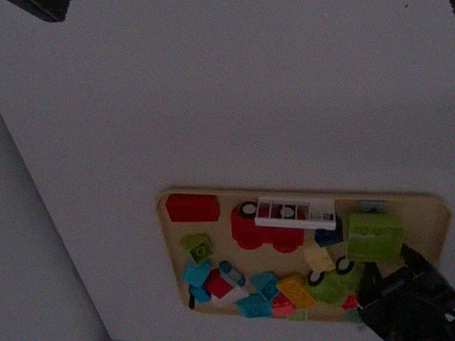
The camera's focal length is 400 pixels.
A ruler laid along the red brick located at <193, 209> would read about 68 mm.
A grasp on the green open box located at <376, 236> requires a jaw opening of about 67 mm.
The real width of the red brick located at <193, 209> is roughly 37 mm.
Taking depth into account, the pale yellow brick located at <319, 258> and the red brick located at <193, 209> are 181 mm apart.
